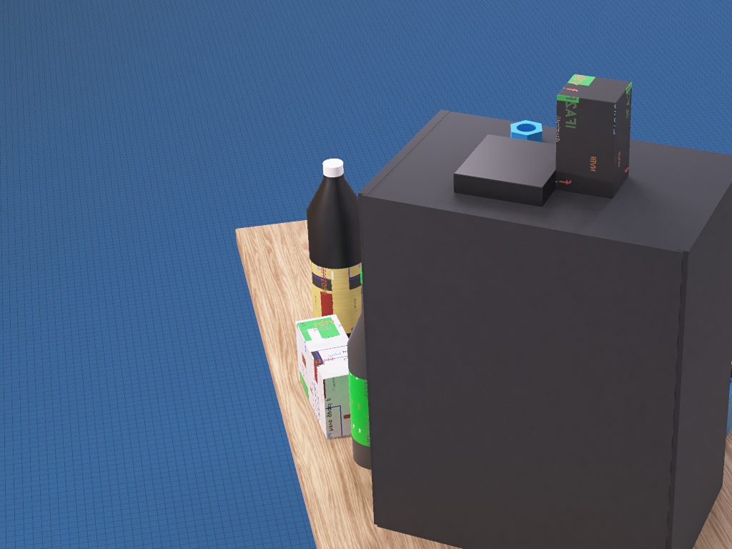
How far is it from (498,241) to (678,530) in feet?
1.452

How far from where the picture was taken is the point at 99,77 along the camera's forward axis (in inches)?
232.01

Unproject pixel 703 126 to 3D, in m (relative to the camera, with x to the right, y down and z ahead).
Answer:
(1.033, -0.454, 5.374)

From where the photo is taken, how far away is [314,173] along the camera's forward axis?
204.72 inches

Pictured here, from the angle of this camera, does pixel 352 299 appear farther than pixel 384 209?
Yes

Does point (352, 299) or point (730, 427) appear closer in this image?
point (730, 427)

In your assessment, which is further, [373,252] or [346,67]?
[346,67]

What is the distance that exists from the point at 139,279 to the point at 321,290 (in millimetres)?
2088

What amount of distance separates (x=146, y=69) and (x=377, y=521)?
3813 millimetres

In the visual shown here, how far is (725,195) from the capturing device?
6.793 feet

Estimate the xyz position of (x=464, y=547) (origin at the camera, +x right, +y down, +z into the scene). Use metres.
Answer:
(0.129, 0.357, 2.297)

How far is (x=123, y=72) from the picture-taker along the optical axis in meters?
5.922

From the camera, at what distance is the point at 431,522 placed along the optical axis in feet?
7.548

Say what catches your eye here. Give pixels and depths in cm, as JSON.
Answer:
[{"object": "bottle", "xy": [335, 248], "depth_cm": 262.6}, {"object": "nut", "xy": [527, 131], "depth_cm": 221.4}]

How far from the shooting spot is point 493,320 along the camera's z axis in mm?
2103

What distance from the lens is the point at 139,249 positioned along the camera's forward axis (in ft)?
15.854

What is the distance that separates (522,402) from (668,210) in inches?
11.79

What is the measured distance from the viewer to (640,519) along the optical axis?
2.149 metres
